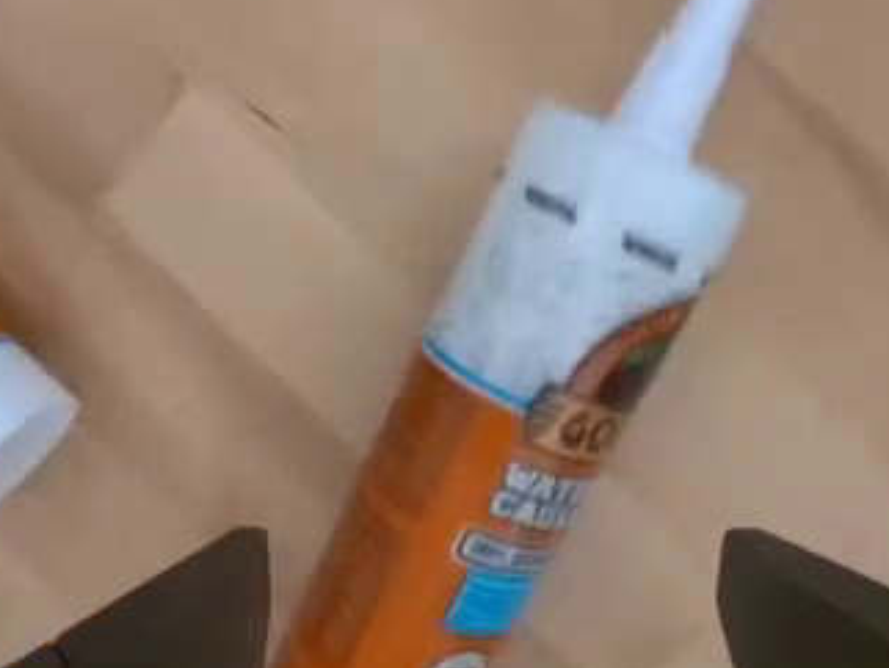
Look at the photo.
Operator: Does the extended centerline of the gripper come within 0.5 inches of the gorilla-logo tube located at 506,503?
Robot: no
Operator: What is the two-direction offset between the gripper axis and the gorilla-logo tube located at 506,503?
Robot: right by 0.3 inches, down by 1.1 inches
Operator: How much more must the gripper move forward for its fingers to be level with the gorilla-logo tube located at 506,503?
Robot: approx. 2.8 inches
